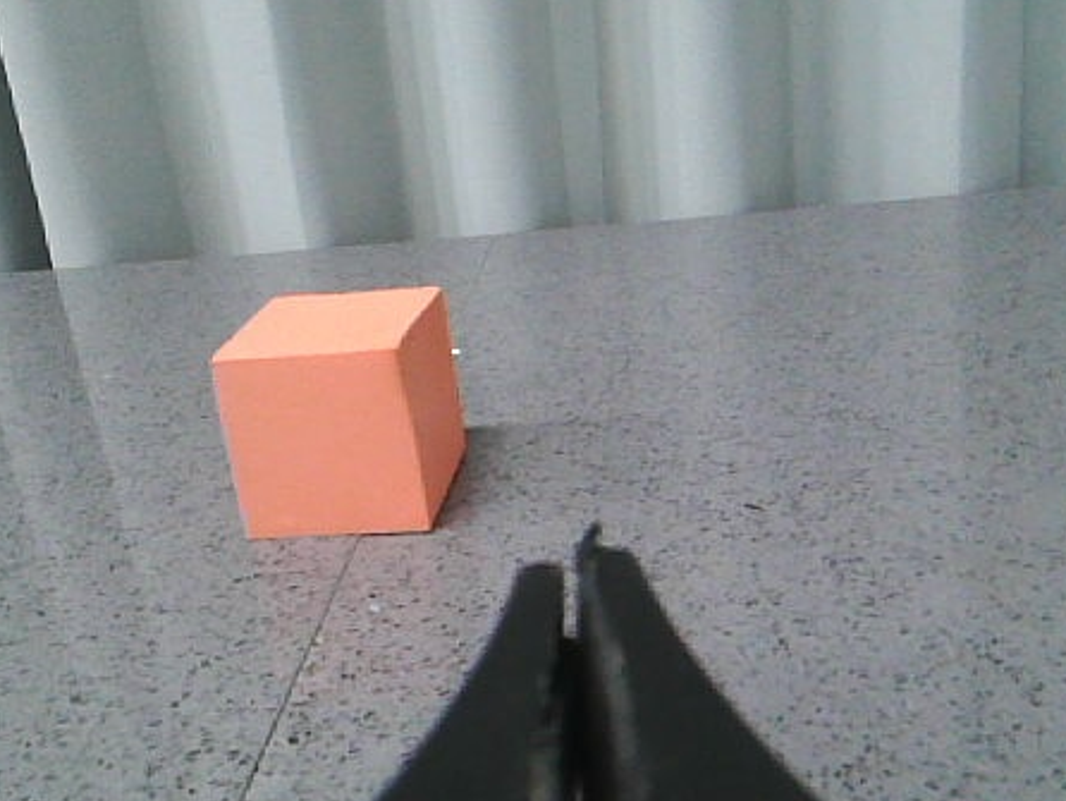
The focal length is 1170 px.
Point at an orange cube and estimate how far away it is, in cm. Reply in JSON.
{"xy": [338, 383], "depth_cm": 35.5}
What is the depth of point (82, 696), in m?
0.304
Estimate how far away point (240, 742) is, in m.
0.280
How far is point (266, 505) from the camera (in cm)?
37.2
